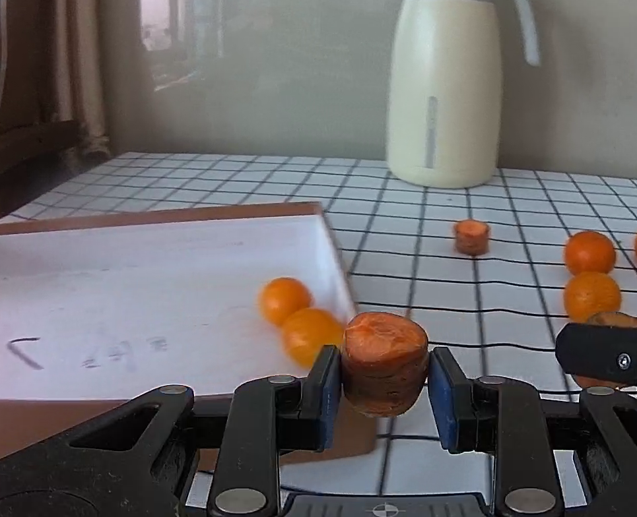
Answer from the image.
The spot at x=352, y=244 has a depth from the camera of 41.9 centimetres.
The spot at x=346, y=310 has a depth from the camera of 25.7 centimetres.
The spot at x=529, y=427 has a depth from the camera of 7.8 centimetres.
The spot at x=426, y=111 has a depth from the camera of 50.4 centimetres.
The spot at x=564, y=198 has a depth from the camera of 50.3 centimetres.
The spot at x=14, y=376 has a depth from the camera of 25.7 centimetres.
